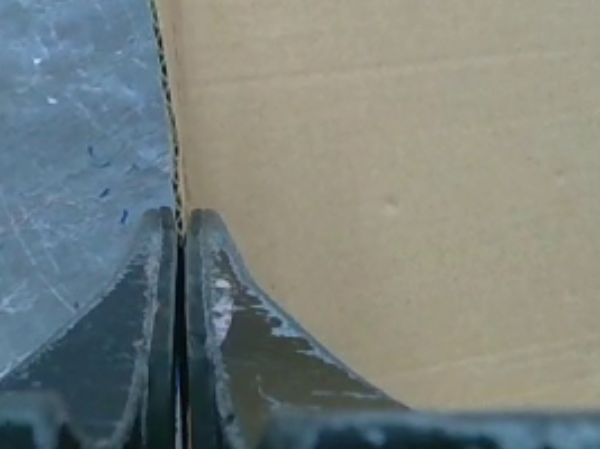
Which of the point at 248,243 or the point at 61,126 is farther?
the point at 61,126

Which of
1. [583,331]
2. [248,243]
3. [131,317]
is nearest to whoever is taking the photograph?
[131,317]

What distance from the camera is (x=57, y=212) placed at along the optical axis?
1.097ft

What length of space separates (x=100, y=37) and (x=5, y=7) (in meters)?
0.049

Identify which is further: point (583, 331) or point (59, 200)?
point (59, 200)

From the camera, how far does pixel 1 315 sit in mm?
309

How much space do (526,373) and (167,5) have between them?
0.126 meters

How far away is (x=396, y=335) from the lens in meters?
0.209

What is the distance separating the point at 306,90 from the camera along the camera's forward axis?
18.5 cm

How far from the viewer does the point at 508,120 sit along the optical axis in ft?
0.670

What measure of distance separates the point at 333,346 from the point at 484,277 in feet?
0.130

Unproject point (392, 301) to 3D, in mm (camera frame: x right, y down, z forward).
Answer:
(20, 17, 206)

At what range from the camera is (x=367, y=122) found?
0.630ft

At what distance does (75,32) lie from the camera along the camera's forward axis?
0.385m

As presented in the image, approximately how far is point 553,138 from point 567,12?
29 millimetres

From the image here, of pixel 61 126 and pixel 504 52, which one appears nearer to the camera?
pixel 504 52

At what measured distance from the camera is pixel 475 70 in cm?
19.8

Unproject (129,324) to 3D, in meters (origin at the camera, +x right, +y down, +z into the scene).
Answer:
(-0.019, 0.011, 0.097)

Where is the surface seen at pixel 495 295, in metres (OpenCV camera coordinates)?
(0.045, 0.016, 0.216)

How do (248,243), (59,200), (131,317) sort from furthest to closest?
(59,200) > (248,243) > (131,317)

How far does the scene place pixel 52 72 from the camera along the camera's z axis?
1.214ft

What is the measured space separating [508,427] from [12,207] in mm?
319
